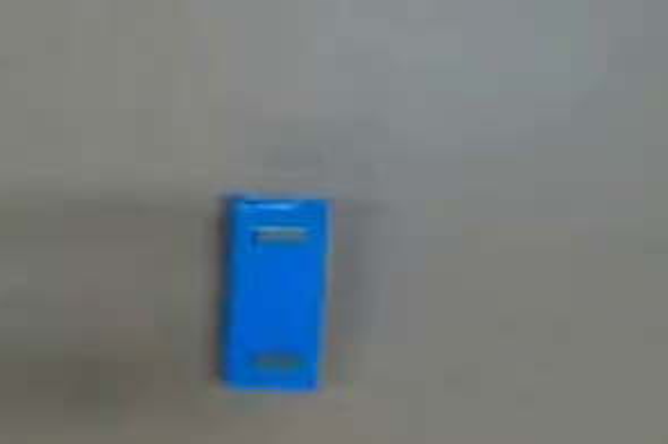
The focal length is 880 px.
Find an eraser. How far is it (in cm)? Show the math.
Position in the image: (275, 293)
Edges: (267, 390), (278, 195)
Apparent span = sqrt((278 - 267)^2 + (390 - 195)^2) = 195 px
Real span: about 10.9 cm
Distance from the camera = focal length * real span / apparent span = 880 * 10.9 / 195 = 49.2 cm
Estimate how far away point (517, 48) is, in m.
0.480
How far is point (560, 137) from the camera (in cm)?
48.8
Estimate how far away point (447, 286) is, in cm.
50.9
